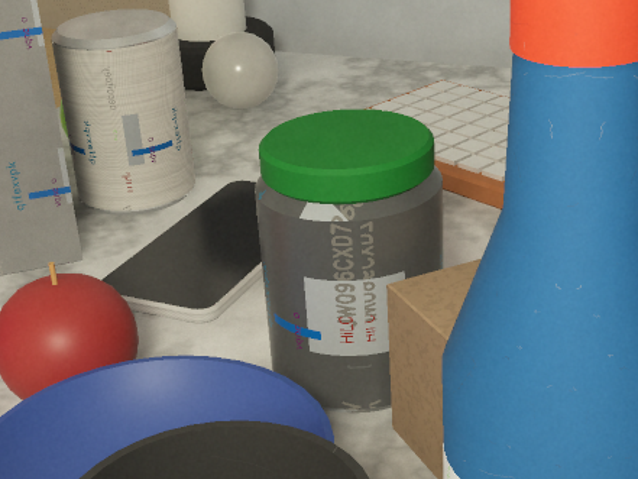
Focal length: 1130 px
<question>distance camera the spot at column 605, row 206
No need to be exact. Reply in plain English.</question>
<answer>Close to 23 centimetres.</answer>
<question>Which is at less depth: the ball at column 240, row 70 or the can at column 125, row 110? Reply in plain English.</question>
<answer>That would be the can.</answer>
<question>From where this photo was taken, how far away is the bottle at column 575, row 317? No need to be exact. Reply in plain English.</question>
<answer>The depth is 24 centimetres.</answer>
